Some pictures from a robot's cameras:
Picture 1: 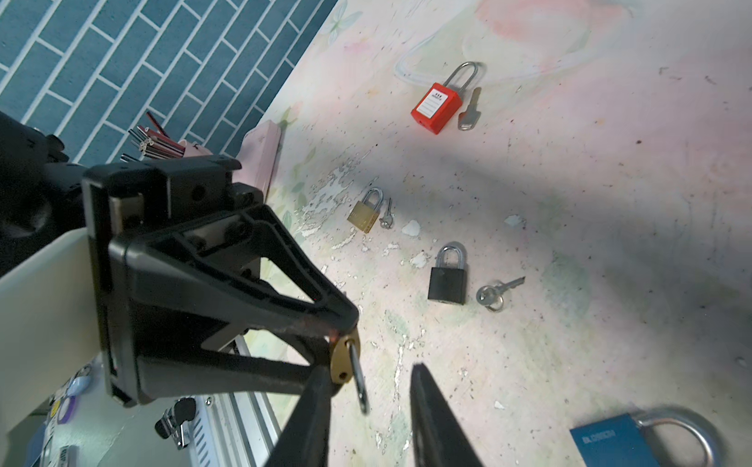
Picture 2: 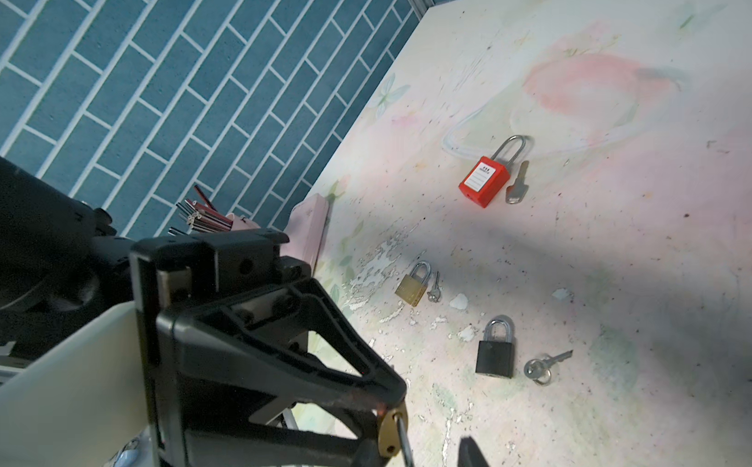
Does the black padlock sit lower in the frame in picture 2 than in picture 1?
Yes
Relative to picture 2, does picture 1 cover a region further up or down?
Down
